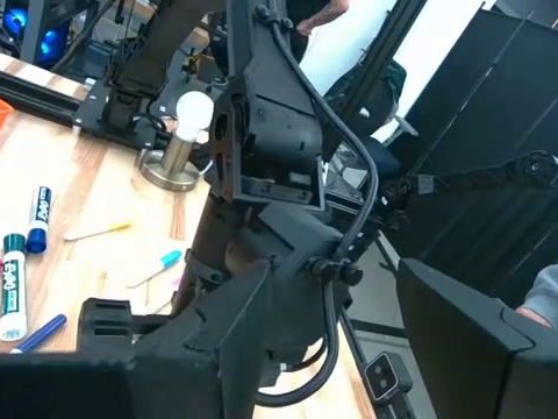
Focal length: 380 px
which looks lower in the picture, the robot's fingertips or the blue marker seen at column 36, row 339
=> the blue marker seen at column 36, row 339
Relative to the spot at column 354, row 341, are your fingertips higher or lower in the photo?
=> higher
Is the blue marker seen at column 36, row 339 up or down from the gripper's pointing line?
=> down
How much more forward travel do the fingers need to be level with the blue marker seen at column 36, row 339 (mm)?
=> approx. 165 millimetres
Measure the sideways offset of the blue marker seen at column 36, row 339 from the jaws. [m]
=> left 0.24 metres
